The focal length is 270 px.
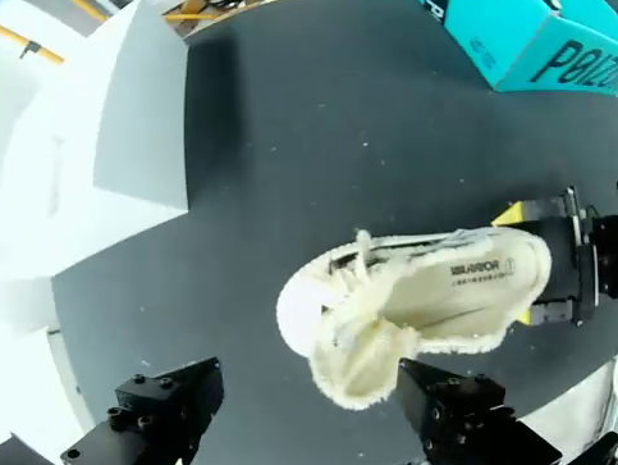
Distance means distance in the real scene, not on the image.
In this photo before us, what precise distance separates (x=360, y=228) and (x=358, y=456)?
263mm

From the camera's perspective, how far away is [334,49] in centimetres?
28.6

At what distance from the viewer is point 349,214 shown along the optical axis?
0.863ft

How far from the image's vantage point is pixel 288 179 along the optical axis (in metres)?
0.28

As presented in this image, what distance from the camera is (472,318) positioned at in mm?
204

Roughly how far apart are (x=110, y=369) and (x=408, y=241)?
17.86 inches

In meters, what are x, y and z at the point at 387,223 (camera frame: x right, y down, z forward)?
(0.076, -0.010, 0.256)

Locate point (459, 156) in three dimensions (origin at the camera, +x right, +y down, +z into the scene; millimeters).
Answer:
(160, -85, 250)

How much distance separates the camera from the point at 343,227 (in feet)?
0.86

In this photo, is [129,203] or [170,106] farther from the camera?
[170,106]

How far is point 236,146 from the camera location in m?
0.29

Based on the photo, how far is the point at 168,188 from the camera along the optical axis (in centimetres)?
25.7

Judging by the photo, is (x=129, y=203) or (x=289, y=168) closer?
(x=129, y=203)

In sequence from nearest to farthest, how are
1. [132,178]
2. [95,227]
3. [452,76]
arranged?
[132,178], [95,227], [452,76]

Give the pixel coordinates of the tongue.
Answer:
(360,351)

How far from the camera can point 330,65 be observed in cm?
28.4

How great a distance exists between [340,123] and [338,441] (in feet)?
1.16

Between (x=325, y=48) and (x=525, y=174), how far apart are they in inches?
11.13
